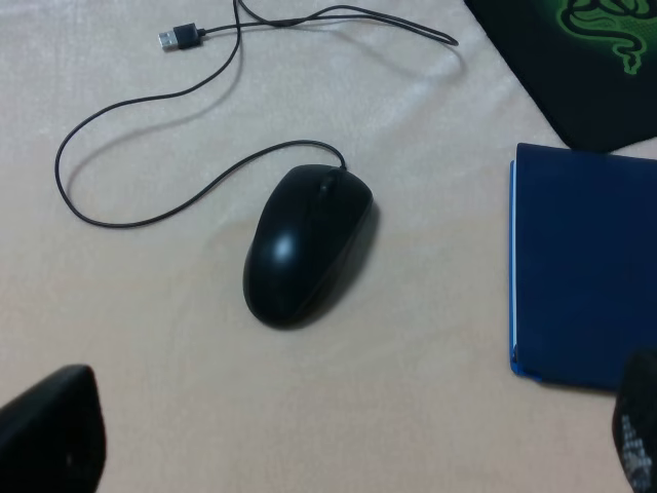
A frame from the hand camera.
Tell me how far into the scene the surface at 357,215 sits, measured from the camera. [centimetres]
37.9 centimetres

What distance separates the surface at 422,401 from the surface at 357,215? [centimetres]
11.4 centimetres

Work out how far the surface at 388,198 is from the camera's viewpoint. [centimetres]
42.0 centimetres

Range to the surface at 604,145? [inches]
17.5 inches

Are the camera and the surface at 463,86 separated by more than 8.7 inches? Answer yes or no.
yes

